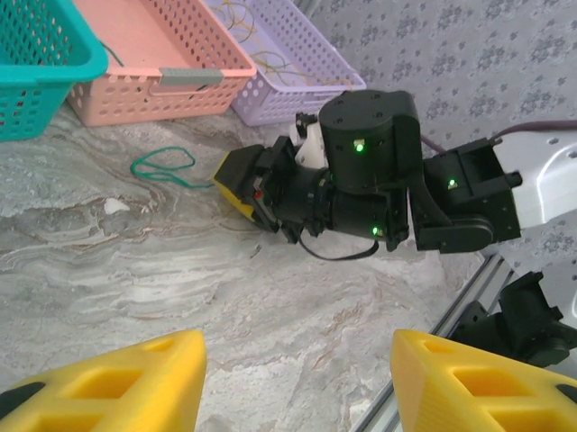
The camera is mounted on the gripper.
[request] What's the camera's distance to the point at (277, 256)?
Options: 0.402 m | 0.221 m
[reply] 0.402 m
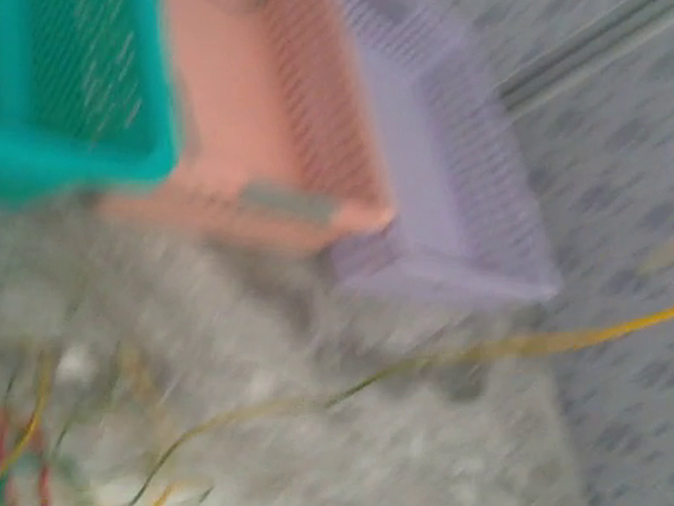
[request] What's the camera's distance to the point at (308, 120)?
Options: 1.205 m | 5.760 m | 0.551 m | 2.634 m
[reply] 0.551 m
